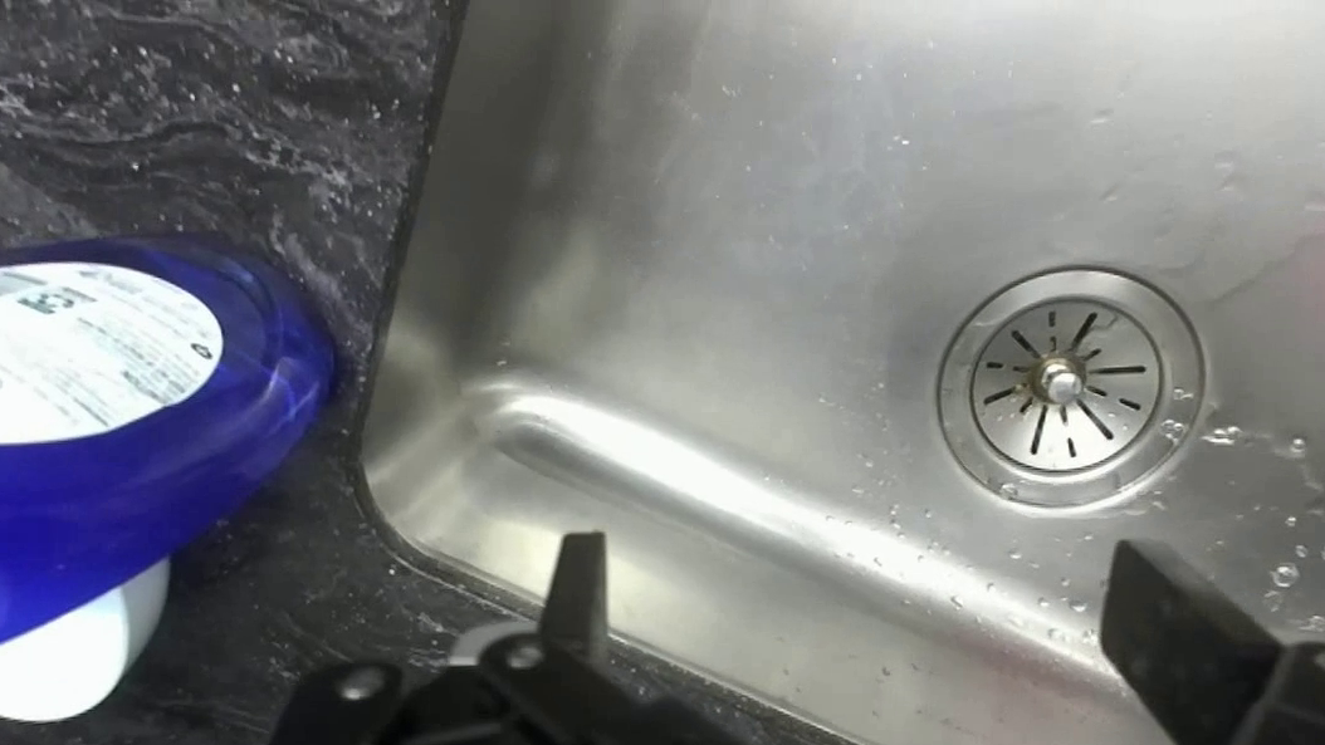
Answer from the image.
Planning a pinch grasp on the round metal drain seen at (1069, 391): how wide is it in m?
roughly 0.112 m
